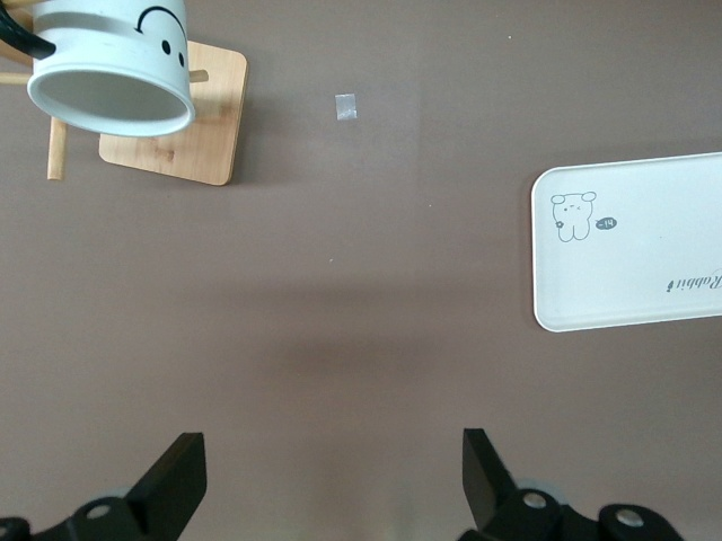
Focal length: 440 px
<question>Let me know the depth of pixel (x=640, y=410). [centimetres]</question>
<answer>62.3cm</answer>
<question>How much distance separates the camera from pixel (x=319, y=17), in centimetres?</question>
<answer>51.9cm</answer>
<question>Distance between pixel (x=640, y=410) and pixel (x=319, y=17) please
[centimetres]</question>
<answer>68.4cm</answer>
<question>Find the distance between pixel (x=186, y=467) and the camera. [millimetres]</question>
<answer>135mm</answer>
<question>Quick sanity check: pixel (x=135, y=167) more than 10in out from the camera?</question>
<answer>yes</answer>
